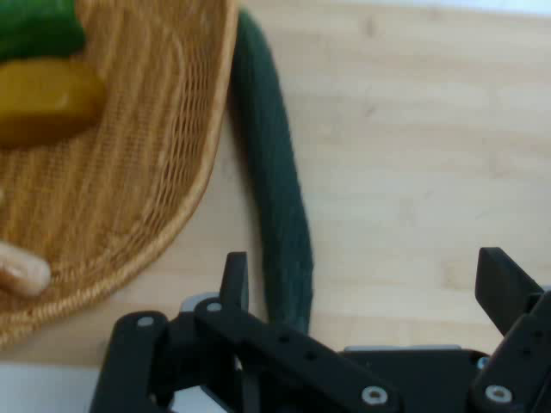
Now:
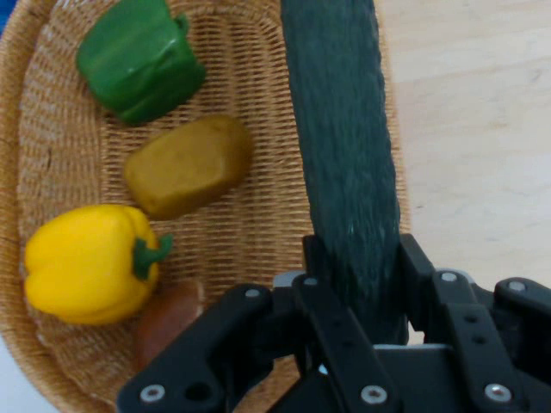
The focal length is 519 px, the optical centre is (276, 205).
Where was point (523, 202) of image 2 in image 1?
[335, 201]
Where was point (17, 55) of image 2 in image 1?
out of view
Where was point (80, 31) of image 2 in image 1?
out of view
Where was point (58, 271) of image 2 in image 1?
out of view
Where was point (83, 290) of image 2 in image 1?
out of view
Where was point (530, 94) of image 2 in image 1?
[363, 120]
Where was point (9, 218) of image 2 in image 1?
out of view
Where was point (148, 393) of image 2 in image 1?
on the gripper
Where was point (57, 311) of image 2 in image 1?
out of view
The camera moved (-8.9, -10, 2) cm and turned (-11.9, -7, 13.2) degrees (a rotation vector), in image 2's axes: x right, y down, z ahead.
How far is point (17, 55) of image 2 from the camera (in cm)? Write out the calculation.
Match in image 1: out of view, so can't triangulate
Estimated depth ≈ 36.9 cm
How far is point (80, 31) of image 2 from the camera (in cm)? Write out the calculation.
Match in image 1: out of view, so can't triangulate
Estimated depth ≈ 39.7 cm
